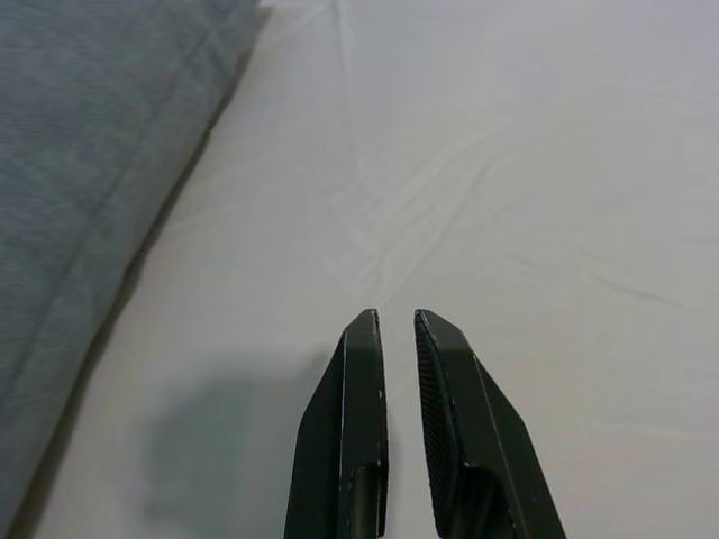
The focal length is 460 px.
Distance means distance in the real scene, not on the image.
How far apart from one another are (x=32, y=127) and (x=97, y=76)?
35mm

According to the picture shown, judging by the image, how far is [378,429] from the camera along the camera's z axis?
6.9cm

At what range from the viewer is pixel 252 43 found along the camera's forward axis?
0.28 m

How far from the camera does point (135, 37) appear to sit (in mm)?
193

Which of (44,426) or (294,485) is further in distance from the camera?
(44,426)

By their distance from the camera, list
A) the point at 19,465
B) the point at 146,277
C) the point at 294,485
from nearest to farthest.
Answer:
the point at 294,485 < the point at 19,465 < the point at 146,277

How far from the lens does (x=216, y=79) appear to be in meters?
0.25

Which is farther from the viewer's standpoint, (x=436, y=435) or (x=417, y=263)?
(x=417, y=263)

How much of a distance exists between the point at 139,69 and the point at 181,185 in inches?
2.27

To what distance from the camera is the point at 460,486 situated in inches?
2.63

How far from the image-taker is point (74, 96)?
16.4 centimetres

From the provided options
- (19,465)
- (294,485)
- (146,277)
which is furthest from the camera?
(146,277)

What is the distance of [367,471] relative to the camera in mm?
65

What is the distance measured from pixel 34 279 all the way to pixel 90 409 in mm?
58

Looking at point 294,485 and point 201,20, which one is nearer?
point 294,485

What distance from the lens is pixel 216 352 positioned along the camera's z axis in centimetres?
18.0

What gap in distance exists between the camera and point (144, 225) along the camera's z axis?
0.20m

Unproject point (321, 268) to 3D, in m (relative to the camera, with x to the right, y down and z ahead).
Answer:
(-0.016, 0.003, 0.195)

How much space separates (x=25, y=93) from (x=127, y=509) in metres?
0.15

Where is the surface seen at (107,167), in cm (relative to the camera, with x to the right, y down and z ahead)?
(-9.9, -3.6, 17.6)

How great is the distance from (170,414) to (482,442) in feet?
0.46

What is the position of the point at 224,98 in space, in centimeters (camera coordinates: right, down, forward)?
(-7.8, -9.4, 25.9)

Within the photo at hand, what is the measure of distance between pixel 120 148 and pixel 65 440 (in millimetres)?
116
